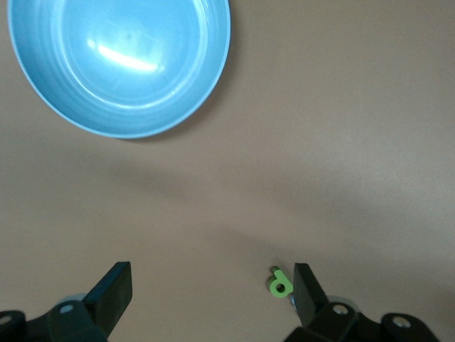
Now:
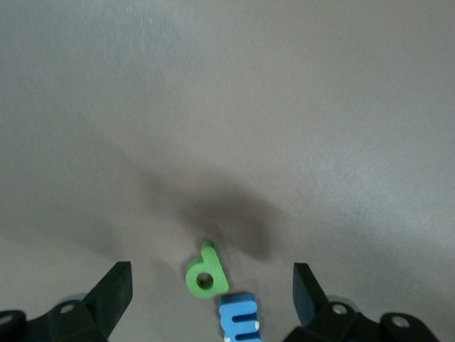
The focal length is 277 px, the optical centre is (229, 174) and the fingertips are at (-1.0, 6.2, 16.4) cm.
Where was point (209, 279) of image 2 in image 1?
[282, 286]
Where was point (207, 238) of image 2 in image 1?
[274, 265]
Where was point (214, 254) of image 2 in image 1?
[281, 273]
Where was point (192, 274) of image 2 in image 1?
[272, 286]
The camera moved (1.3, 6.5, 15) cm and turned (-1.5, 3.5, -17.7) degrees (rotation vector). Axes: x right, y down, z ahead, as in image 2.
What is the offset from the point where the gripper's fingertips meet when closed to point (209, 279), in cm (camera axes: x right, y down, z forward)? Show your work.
Same point in image 1: (282, 286)
Lens distortion: small
Without the rotation = (282, 286) rotated by (1.5, -3.5, 17.7) degrees = (230, 285)
Disparity in x = 230 - 209 = 21 px
Pixels from centre = 230 - 229 = 1 px
Depth = (focal length * move right - pixels from centre * move ahead) / disparity = (277 * 1.3 - 1 * 15) / 21 = (360.1 - 15) / 21 = 345.1 / 21 = 16.4 cm
Right of the camera = (x - centre x) * depth / focal length = (209 - 229) * 16.4 / 277 = -1.2 cm
Down from the camera = (y - centre y) * depth / focal length = (279 - 174) * 16.4 / 277 = 6.2 cm
Offset = (right, down, depth) - fingertips = (-1.2, 6.2, 16.4) - (-1.0, 6.2, 16.4) = (-0.2, 0.0, 0.0) cm
Between the fingers? yes
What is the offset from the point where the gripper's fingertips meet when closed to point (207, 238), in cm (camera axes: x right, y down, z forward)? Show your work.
Same point in image 1: (274, 265)
Lens distortion: small, but the parallax is too slight for a reliable depth
Depth: about 16.9 cm
Right of the camera = (x - centre x) * depth / focal length = (207 - 229) * 16.9 / 277 = -1.3 cm
Down from the camera = (y - centre y) * depth / focal length = (238 - 174) * 16.9 / 277 = 3.9 cm
Offset = (right, down, depth) - fingertips = (-1.3, 3.9, 16.9) - (-1.0, 6.2, 16.4) = (-0.3, -2.3, 0.5) cm
Between the fingers? no
